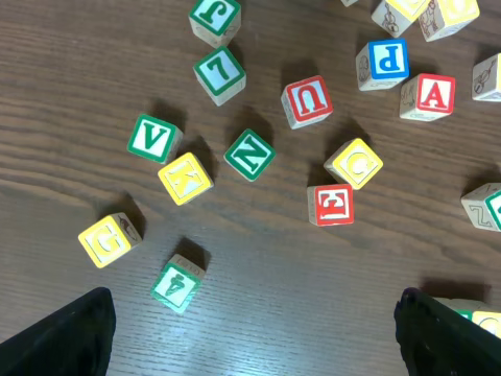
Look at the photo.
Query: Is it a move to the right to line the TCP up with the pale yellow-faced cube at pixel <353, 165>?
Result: yes
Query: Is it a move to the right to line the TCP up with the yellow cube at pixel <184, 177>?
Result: no
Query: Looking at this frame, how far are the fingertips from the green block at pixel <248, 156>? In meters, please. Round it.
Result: around 0.17 meters
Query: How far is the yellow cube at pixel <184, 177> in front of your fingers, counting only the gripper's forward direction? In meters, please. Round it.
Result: around 0.16 meters
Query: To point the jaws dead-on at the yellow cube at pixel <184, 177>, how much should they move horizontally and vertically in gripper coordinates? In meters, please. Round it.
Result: left 0.05 meters; down 0.03 meters
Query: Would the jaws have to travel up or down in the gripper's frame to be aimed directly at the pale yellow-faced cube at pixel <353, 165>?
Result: down
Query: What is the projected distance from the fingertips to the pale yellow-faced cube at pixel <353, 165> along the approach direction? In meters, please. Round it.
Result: around 0.17 meters
